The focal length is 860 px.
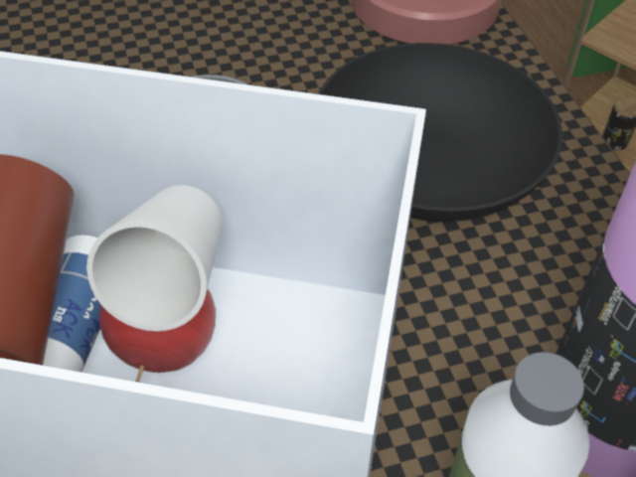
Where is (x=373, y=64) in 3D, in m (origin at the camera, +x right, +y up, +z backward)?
(0.045, 0.143, -0.703)

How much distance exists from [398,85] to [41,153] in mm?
303

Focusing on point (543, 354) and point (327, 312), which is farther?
point (327, 312)

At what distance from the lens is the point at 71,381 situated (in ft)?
1.174

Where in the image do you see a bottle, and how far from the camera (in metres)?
(527, 424), 0.385 metres

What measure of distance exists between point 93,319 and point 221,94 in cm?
16.8

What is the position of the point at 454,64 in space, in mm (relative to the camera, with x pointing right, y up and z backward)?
(113, 144, -711)

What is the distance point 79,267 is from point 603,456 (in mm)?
341

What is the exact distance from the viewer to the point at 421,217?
1.967 ft

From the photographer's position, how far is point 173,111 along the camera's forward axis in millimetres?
503

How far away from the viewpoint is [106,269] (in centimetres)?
47.8

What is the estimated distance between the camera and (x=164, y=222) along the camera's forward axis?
0.452 metres

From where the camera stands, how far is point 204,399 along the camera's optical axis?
1.157 feet

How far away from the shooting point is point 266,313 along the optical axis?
0.585 metres

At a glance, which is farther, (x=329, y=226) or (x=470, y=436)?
(x=329, y=226)

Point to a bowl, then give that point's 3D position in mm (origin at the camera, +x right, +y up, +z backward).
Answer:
(464, 124), at (121, 94, -708)

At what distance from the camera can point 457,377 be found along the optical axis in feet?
1.833

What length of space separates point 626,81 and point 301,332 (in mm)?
1856

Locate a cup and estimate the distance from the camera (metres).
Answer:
(155, 262), 0.516 metres
